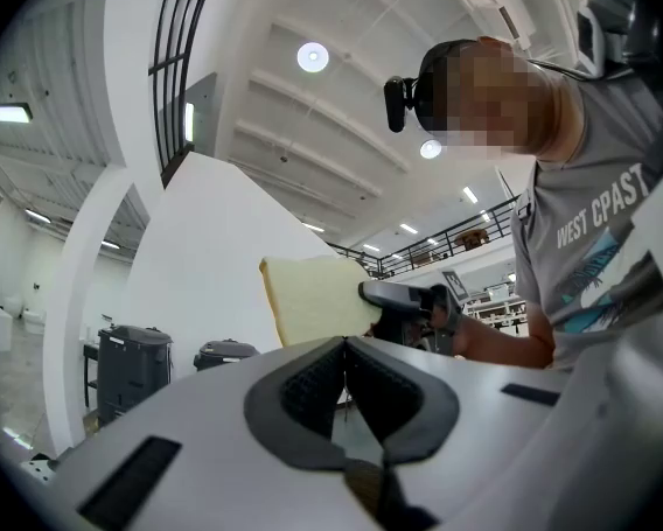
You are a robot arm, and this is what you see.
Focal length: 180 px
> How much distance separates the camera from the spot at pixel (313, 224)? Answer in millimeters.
7800 millimeters
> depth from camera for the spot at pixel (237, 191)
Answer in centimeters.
238.7 centimeters
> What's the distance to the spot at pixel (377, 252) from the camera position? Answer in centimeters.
929.5 centimeters
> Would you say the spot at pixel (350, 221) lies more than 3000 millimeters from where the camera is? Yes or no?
Yes
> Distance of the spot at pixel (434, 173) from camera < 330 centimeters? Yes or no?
No
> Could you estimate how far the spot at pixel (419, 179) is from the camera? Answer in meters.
5.128 meters
